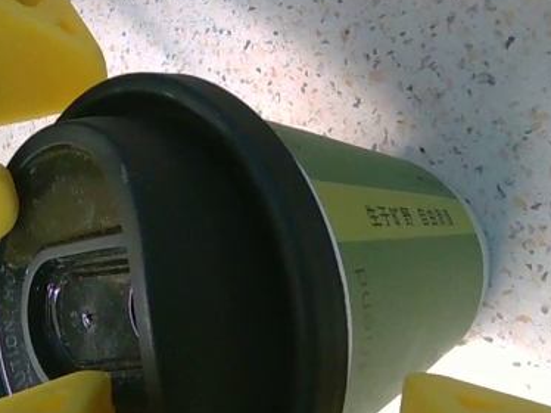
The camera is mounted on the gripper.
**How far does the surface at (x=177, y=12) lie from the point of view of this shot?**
Around 10.2 inches

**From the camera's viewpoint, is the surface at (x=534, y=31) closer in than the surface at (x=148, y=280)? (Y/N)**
N

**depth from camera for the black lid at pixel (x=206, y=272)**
Around 3.1 inches

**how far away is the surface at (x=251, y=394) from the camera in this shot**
Around 3.2 inches

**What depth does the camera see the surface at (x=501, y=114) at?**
Around 6.7 inches

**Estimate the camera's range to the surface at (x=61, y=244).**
Around 4.0 inches

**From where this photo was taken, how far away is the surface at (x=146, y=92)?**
Around 3.9 inches

